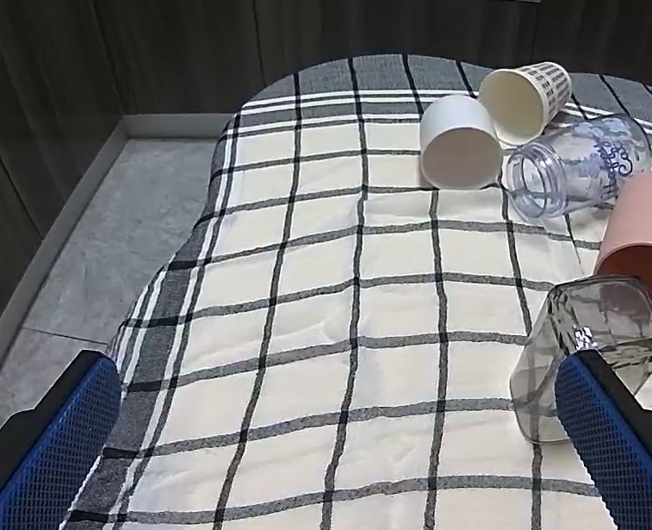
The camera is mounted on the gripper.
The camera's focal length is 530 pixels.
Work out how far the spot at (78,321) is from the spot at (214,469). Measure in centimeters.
Just about 78.6 cm.
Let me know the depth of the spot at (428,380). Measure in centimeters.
32.3 cm, roughly.
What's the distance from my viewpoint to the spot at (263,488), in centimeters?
The depth is 28.1 cm.
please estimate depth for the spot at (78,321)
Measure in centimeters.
It's about 95.3 cm away.
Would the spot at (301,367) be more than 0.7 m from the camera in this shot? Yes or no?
No
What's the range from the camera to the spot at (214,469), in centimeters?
It's roughly 28.8 cm from the lens.
